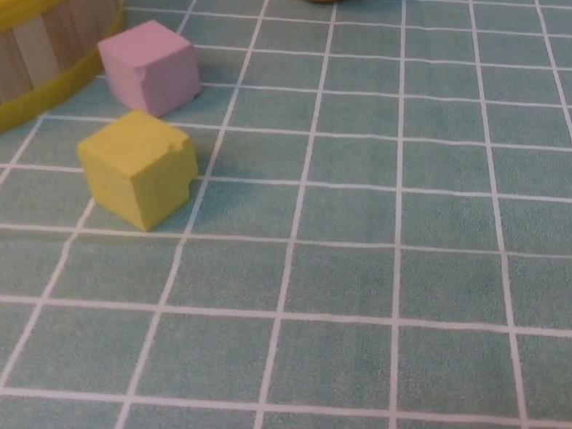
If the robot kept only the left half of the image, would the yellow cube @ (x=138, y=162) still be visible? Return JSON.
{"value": "yes"}
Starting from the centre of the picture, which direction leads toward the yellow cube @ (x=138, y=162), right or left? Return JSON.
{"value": "left"}
